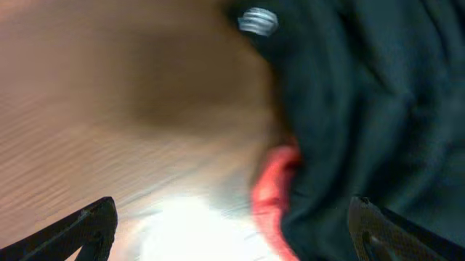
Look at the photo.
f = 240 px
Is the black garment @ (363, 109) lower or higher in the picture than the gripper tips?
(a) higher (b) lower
a
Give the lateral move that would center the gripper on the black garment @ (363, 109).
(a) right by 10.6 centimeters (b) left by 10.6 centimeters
a
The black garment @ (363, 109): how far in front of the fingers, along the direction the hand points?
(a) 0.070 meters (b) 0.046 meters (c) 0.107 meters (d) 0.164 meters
c
